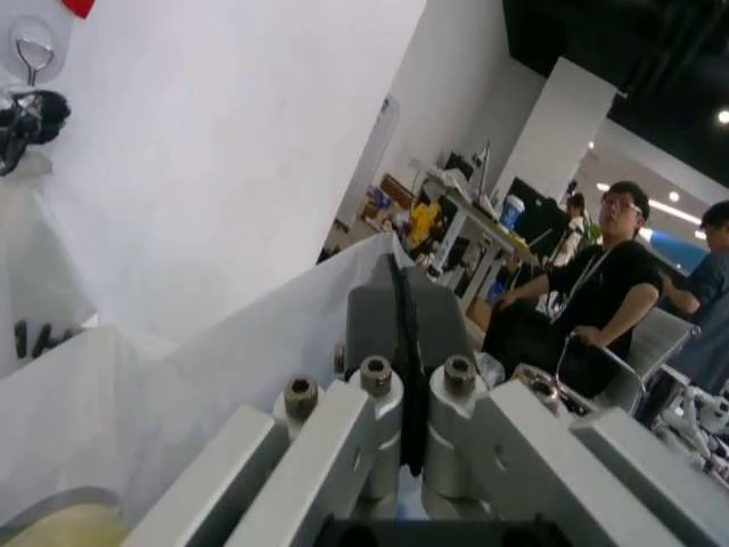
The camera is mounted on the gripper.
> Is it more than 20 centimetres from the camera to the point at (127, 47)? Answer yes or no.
Yes.
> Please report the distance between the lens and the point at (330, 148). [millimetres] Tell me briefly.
The camera sees the point at (330, 148) at a depth of 633 millimetres.
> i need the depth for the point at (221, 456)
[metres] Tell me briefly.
The camera is separated from the point at (221, 456) by 0.068 metres.
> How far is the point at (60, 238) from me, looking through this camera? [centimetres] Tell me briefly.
The estimated depth of the point at (60, 238) from the camera is 33.1 centimetres.
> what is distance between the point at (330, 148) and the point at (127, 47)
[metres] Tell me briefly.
Going straight from the point at (330, 148) to the point at (127, 47) covers 0.357 metres.
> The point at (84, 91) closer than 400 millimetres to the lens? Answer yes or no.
Yes.
